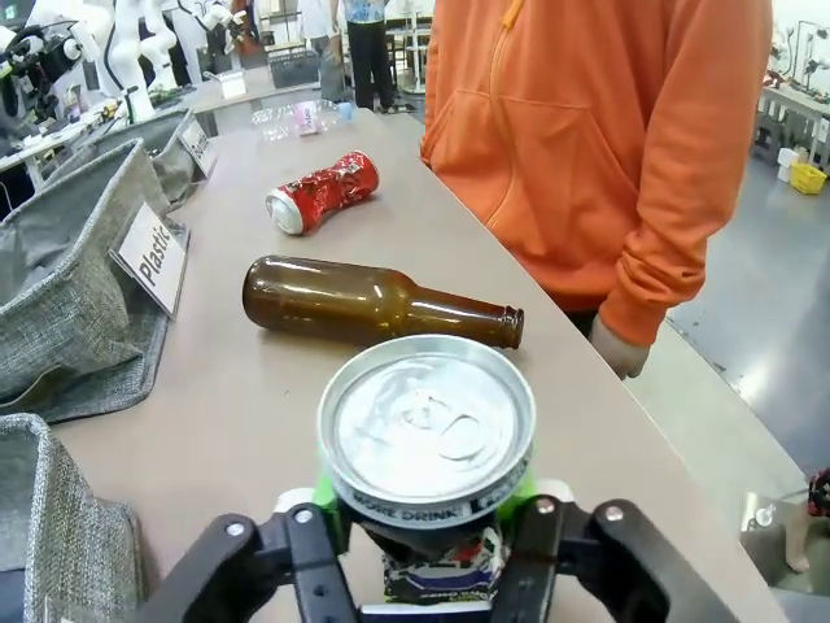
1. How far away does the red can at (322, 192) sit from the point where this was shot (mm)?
The camera is 462 millimeters from the red can at (322, 192).
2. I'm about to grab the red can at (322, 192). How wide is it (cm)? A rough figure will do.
My estimate is 5 centimeters.
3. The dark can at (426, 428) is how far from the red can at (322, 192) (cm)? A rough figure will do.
That's roughly 40 centimeters.
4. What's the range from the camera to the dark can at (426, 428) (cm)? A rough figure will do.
The camera is 10 centimeters from the dark can at (426, 428).
